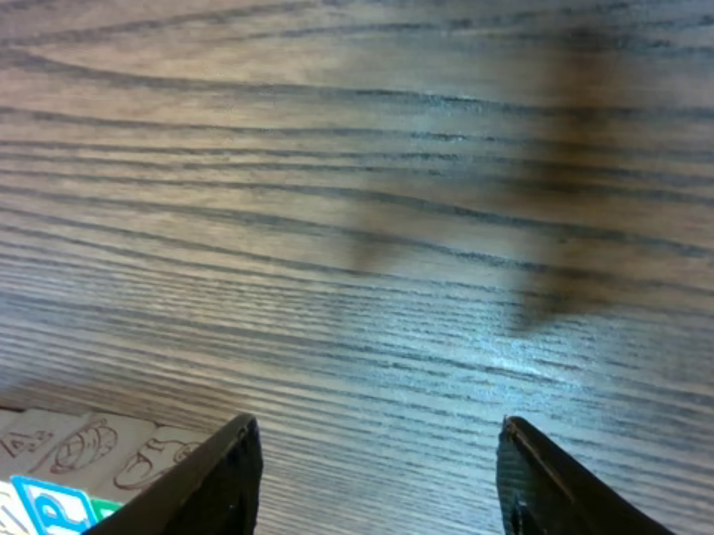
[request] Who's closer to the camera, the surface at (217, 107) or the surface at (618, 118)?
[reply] The surface at (618, 118)
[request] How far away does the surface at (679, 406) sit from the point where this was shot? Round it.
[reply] About 0.10 m
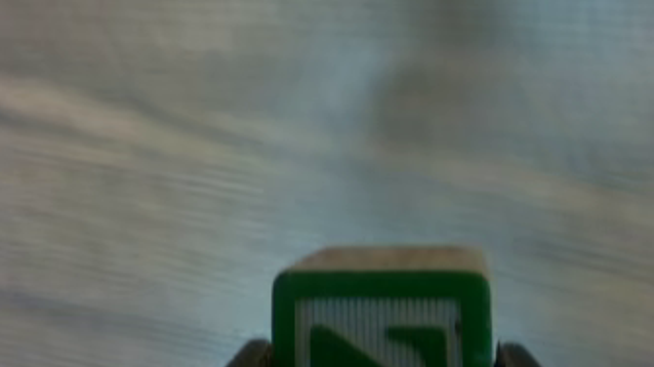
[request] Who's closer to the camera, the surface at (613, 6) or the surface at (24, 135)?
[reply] The surface at (613, 6)
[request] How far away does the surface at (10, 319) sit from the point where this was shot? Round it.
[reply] About 0.23 m
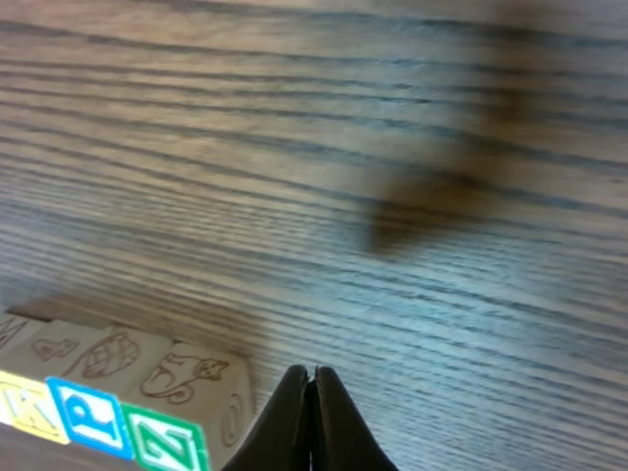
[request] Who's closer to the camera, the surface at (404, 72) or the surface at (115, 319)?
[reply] The surface at (404, 72)
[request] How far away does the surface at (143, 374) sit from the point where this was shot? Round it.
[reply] About 0.14 m
